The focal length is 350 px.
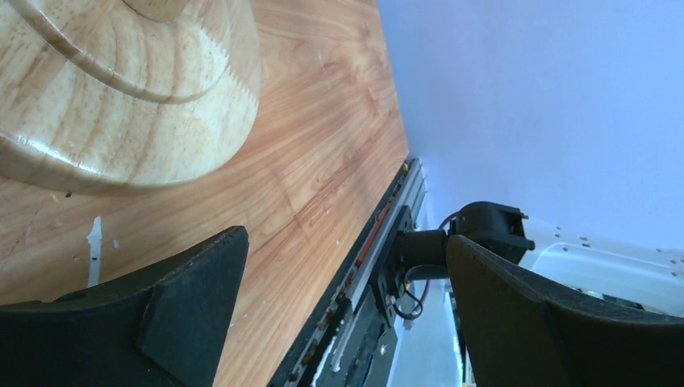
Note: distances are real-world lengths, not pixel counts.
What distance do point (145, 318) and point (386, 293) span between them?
33.1cm

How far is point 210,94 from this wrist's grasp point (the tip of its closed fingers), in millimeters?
86

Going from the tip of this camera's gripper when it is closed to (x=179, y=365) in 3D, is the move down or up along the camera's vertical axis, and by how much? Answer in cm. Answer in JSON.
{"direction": "down", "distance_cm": 2.7}

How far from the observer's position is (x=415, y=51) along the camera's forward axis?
647 millimetres

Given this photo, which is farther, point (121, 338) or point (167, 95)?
point (167, 95)

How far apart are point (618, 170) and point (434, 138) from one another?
32.9cm

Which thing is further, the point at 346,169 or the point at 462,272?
the point at 346,169

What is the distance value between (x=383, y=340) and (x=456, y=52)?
0.513m

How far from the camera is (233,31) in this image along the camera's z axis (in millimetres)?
169

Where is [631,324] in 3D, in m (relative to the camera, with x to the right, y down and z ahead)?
(0.045, 0.020, 0.054)

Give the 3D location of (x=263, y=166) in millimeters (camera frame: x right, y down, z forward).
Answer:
(-53, -19, 220)

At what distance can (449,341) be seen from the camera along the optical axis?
77.7 cm

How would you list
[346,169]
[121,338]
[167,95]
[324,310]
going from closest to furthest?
[121,338]
[167,95]
[324,310]
[346,169]

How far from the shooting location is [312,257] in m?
0.262

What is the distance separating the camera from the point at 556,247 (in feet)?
1.219

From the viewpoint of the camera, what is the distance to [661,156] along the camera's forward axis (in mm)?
586

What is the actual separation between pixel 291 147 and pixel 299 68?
7.4 centimetres

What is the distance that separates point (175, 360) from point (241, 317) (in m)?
0.096

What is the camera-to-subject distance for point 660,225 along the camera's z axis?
62.9 cm

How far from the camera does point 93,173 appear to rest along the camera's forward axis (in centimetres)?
10.4

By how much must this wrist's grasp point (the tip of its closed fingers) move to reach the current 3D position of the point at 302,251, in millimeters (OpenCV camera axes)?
(-32, 21, 100)

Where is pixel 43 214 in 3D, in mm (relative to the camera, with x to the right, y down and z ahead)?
(-96, 5, 109)

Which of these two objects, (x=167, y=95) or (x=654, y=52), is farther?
(x=654, y=52)

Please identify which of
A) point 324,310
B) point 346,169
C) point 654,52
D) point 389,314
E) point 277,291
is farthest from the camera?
point 654,52

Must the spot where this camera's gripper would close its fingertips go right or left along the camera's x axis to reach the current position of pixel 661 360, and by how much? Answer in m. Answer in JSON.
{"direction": "right", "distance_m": 0.047}

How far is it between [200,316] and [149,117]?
0.071 metres

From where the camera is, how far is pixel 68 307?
0.060 metres
